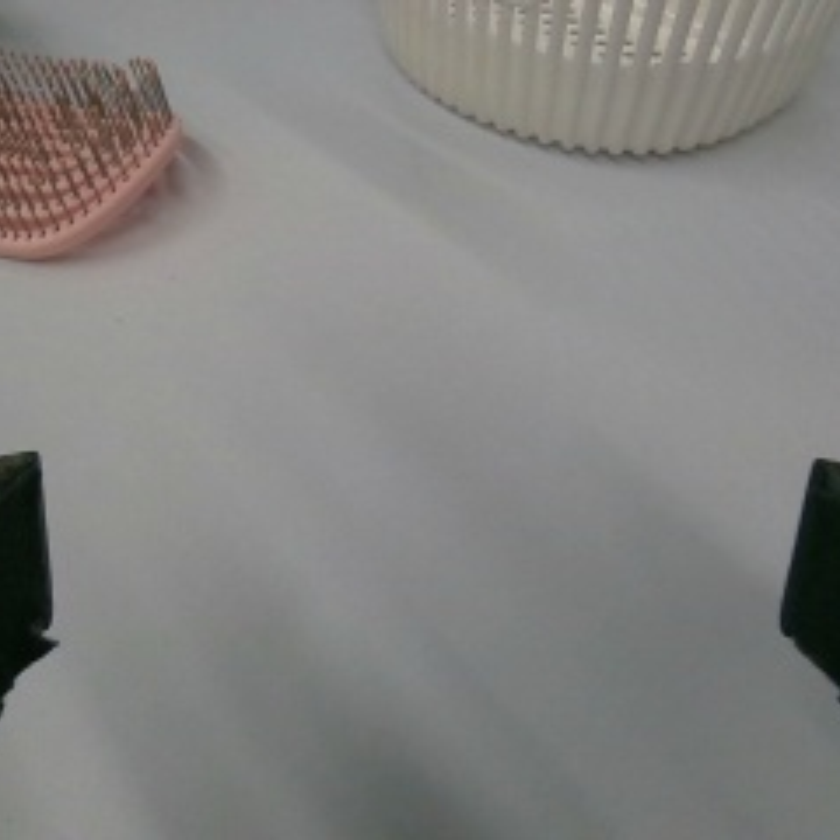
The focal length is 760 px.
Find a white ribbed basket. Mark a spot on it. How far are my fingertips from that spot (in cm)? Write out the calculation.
Where the fingertips would meet: pixel (398, 464), depth ≈ 11.2 cm
White ribbed basket: pixel (614, 78), depth ≈ 21.1 cm
Ahead = object depth - fingertip depth = 21.1 - 11.2 = 9.9 cm
Right of the fingertips ≈ 6.8 cm
Down from the fingertips ≈ -10.2 cm
Distance = √(ahead² + right² + down²) = √(9.9² + 6.8² + (-10.2)²) = 15.8 cm
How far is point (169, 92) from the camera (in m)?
0.279
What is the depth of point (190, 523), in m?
0.173
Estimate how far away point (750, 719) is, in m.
0.139
